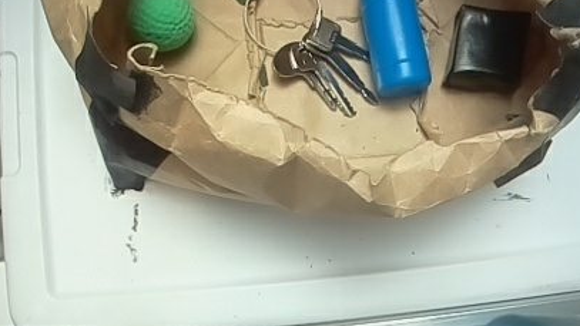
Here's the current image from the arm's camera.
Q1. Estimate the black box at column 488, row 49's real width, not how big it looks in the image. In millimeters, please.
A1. 43 millimeters

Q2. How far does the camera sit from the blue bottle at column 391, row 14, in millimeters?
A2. 280 millimeters

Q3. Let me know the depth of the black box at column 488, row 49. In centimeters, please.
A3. 27.9 centimeters

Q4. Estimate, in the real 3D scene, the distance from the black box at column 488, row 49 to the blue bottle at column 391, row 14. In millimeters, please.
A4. 62 millimeters

